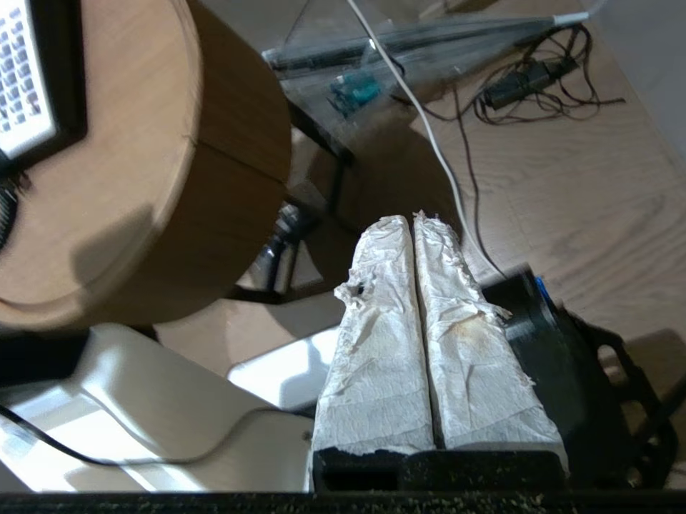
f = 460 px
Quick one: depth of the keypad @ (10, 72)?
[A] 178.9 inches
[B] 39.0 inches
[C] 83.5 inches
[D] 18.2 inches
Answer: D
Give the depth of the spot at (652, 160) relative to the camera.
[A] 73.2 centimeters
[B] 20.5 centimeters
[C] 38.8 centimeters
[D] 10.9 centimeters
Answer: A
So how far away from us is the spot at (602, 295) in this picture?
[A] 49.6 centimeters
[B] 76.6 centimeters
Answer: B
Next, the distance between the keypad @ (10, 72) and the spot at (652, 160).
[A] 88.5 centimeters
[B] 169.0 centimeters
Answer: A
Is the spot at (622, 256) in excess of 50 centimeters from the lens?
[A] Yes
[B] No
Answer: A
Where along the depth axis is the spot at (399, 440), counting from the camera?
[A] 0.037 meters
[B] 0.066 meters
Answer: B
